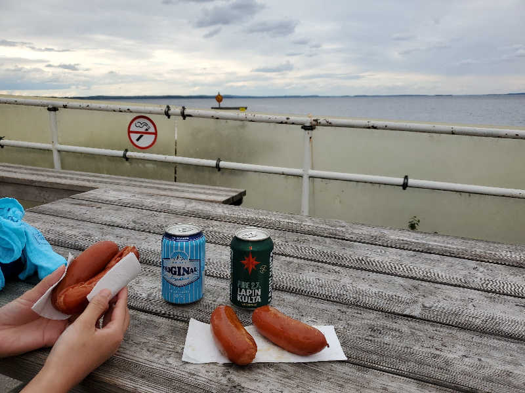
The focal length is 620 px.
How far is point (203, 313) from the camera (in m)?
0.916
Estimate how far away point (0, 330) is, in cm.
82.4
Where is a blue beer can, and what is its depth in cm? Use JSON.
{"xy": [183, 263], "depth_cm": 90.1}
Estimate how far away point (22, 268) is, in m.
1.015
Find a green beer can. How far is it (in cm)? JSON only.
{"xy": [251, 268], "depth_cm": 89.7}
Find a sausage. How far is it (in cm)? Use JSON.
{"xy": [86, 275], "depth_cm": 84.0}
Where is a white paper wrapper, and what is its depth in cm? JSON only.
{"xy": [265, 347], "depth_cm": 83.0}
